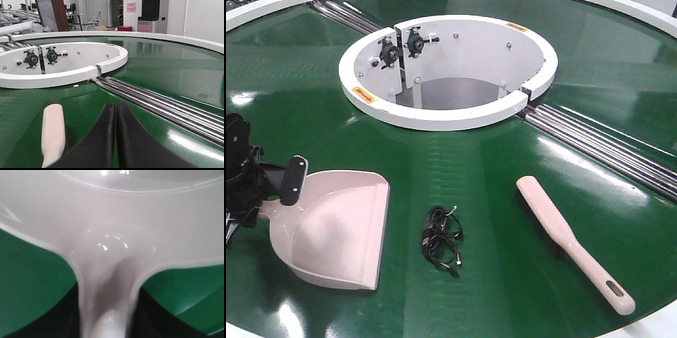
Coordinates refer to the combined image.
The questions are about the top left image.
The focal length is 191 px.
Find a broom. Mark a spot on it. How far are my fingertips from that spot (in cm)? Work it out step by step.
Where the fingertips would meet: pixel (114, 115), depth: about 12.0 cm
Broom: pixel (53, 133), depth: about 32.2 cm
Ahead = object depth - fingertip depth = 32.2 - 12.0 = 20.2 cm
Right of the fingertips: about -10.3 cm
Down from the fingertips: about 7.9 cm
Straight-line distance = sqrt(ahead^2 + right^2 + down^2) = sqrt(20.2^2 + (-10.3)^2 + 7.9^2) = 24.0 cm
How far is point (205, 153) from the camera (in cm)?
34.7
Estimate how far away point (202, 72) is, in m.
0.754
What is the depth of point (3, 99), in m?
0.557
